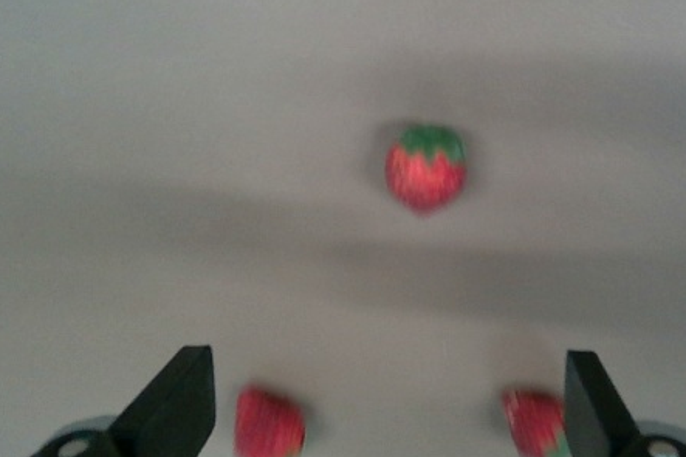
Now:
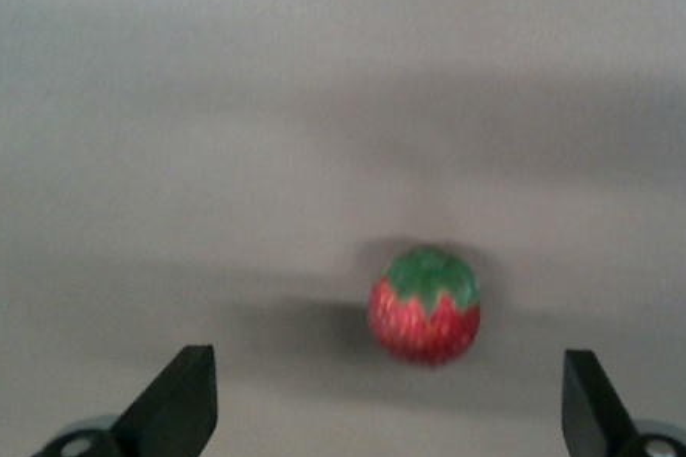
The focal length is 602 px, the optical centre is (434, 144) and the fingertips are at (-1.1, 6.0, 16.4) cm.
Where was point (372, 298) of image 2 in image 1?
[388, 159]
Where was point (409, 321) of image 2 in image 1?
[415, 170]
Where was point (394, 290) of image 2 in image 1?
[404, 148]
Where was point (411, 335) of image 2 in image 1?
[415, 181]
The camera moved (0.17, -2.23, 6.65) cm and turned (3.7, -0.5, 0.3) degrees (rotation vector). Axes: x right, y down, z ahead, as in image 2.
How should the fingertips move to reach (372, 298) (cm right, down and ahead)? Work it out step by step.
Same point in image 1: (388, 159)
Lens distortion: small
Without the rotation = (388, 159) rotated by (-3.7, 0.5, -0.3) degrees = (393, 198)
Disparity in y = 198 - 298 = -100 px
Pixels from centre = 198 - 144 = 54 px
Depth = (focal length * move down - pixels from centre * move ahead) / disparity = (602 * (-2.23) - 54 * 6.65) / (-100) = (-1342.46 - 359.1) / (-100) = -1701.56 / (-100) = 17.0 cm
Right of the camera = (x - centre x) * depth / focal length = (372 - 434) * 17.0 / 602 = -1.8 cm
Down from the camera = (y - centre y) * depth / focal length = (298 - 144) * 17.0 / 602 = 4.3 cm
Offset = (right, down, depth) - fingertips = (-1.8, 4.3, 17.0) - (-1.1, 6.0, 16.4) = (-0.7, -1.7, 0.6) cm
Would the fingertips close on that exact spot? maybe
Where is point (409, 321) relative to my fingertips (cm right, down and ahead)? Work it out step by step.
Same point in image 1: (415, 170)
Lens distortion: small
Without the rotation = (415, 170) rotated by (-3.7, 0.5, -0.3) degrees = (420, 209)
Disparity in y = 209 - 321 = -112 px
Pixels from centre = 209 - 144 = 65 px
Depth = (focal length * move down - pixels from centre * move ahead) / disparity = (602 * (-2.23) - 65 * 6.65) / (-112) = (-1342.46 - 432.25) / (-112) = -1774.71 / (-112) = 15.8 cm
Right of the camera = (x - centre x) * depth / focal length = (409 - 434) * 15.8 / 602 = -0.7 cm
Down from the camera = (y - centre y) * depth / focal length = (321 - 144) * 15.8 / 602 = 4.6 cm
Offset = (right, down, depth) - fingertips = (-0.7, 4.6, 15.8) - (-1.1, 6.0, 16.4) = (0.4, -1.4, -0.6) cm
Would the fingertips close on that exact spot? maybe
